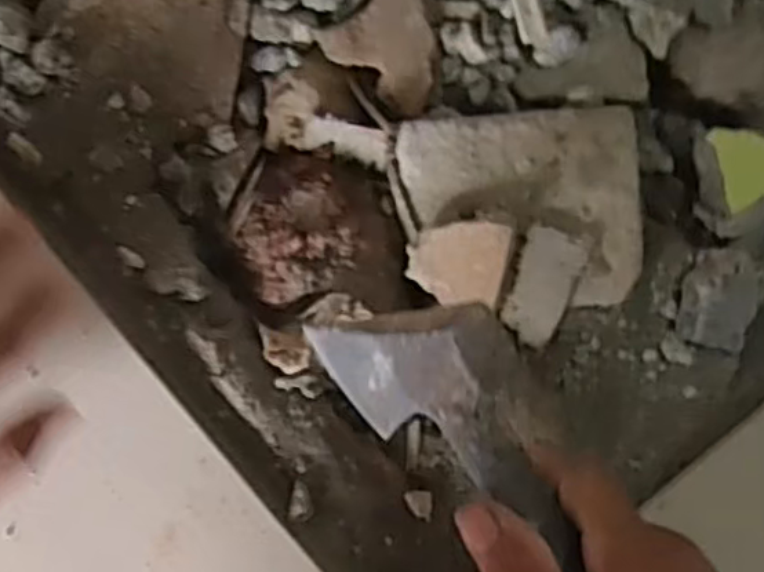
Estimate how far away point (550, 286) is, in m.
0.428
